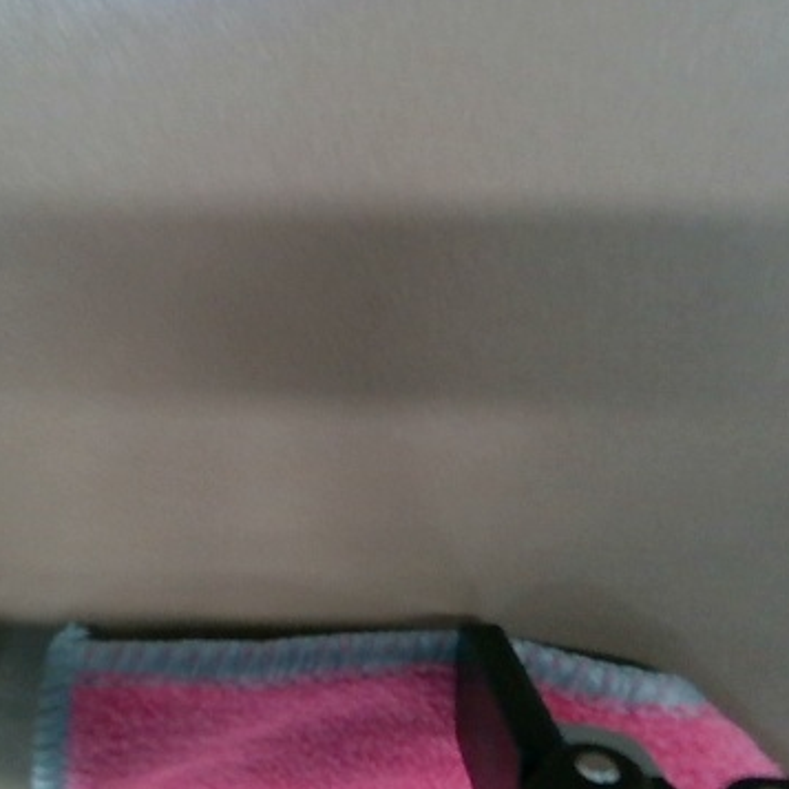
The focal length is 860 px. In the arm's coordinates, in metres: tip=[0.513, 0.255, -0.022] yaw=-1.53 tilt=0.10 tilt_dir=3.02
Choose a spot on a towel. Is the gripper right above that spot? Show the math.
Towel: pixel (292, 752)
Where the gripper would land: (219, 644)
Offset right in the picture: about 0.014 m
Offset up in the picture: about -0.007 m
Picture right, in the arm's axes = (cos(yaw), sin(yaw)) = (cos(-1.53), sin(-1.53)) = (0.041, -0.999)
Picture up, in the arm's axes = (-sin(yaw), cos(yaw)) = (0.999, 0.041)
Move = offset right * picture right + offset up * picture up = 0.014 * (0.041, -0.999) + (-0.007) * (0.999, 0.041) = (-0.006, -0.014) m
Target = tip + move = (0.513, 0.255) + (-0.006, -0.014) = (0.507, 0.241) m
Distance to move = sqrt((-0.006)^2 + (-0.014)^2) = 0.015 m
Lined up (within 0.02 m)? 0.015 < 0.02, so yes
